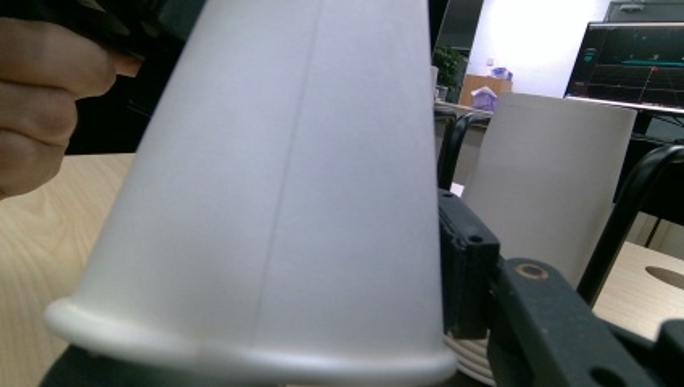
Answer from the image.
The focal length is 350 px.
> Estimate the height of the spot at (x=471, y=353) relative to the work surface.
2.7 cm
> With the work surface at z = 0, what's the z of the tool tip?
9.9 cm
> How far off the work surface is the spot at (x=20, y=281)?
0.0 cm
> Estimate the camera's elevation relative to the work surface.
13.9 cm
